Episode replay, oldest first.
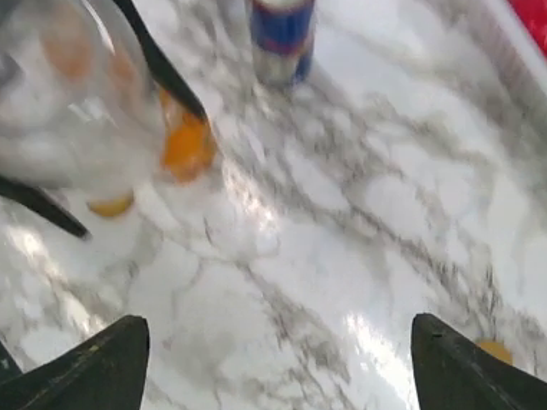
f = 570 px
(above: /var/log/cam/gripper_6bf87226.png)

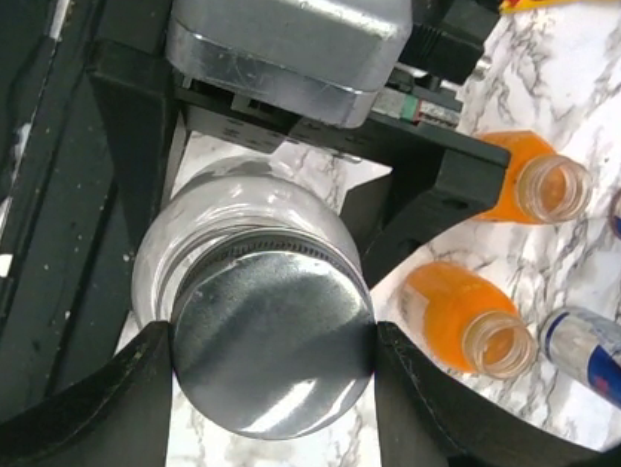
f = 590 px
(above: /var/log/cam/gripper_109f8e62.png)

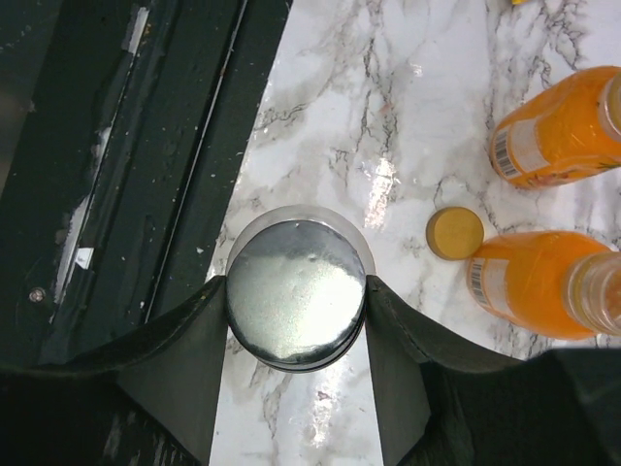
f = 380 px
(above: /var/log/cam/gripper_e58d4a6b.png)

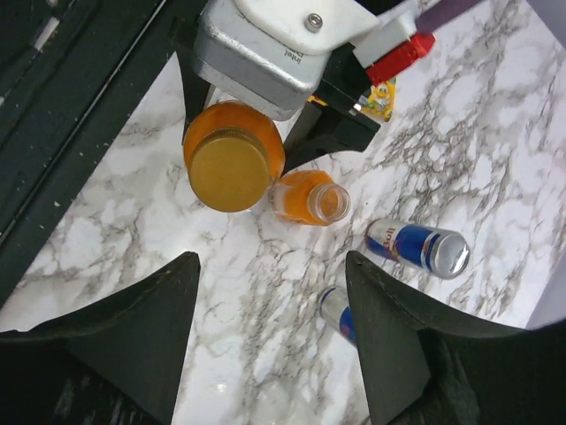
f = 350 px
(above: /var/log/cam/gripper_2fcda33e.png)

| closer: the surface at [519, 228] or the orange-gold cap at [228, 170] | The orange-gold cap at [228, 170]. |
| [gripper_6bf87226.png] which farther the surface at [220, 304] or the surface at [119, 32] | The surface at [220, 304]. |
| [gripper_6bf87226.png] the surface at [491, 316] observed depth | 18.1 inches. |
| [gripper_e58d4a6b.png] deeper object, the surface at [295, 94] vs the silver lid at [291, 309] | The surface at [295, 94]. |
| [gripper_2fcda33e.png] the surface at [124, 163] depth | 14.8 inches. |
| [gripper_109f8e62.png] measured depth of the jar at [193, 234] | 6.2 inches. |
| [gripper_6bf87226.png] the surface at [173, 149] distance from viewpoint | 16.4 inches. |
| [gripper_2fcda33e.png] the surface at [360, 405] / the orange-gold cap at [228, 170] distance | 18.7 inches. |
